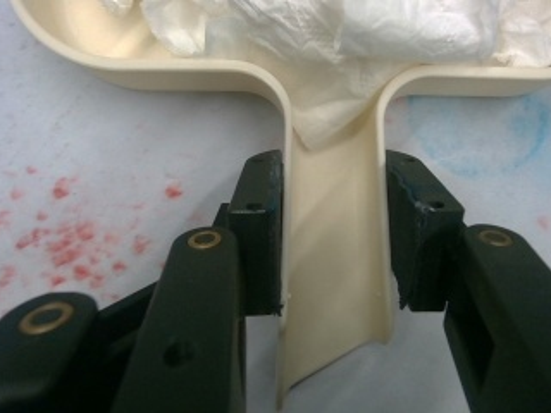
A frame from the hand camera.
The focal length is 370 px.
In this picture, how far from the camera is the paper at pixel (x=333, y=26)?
Looks like 79 millimeters.
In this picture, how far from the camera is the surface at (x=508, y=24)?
Looks like 88 millimeters.
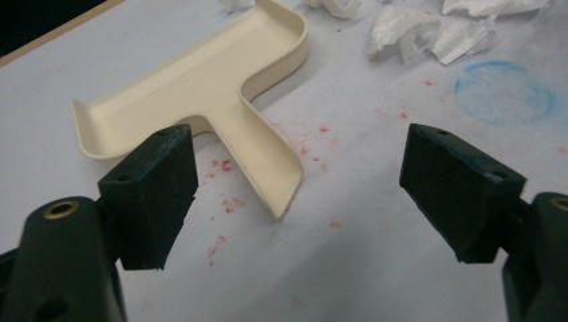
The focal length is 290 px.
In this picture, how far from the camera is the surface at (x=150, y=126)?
Looks like 203 millimeters.
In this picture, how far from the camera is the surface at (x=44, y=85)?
Looks like 275 millimeters.
